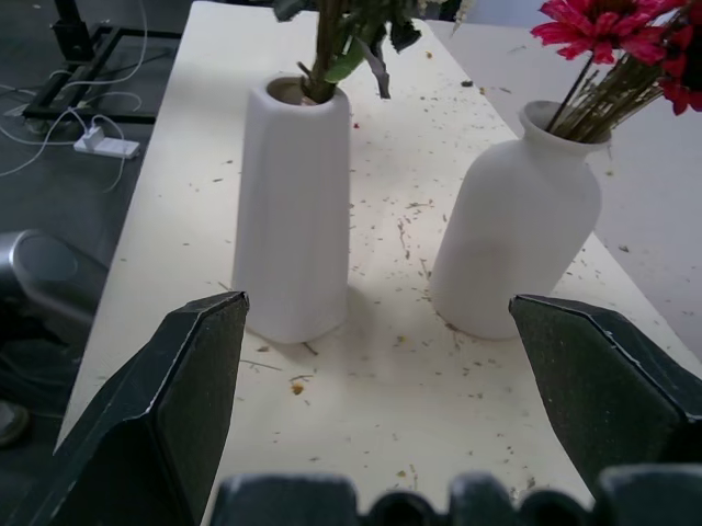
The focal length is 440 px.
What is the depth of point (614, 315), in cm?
7.7
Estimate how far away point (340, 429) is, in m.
0.233
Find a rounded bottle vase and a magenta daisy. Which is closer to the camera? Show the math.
Rounded bottle vase: pixel (521, 235), depth ~ 22.6 cm
Magenta daisy: pixel (598, 22), depth ~ 17.1 cm
Comparison: 17.1 < 22.6
Closer to the camera: magenta daisy
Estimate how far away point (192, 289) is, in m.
0.285
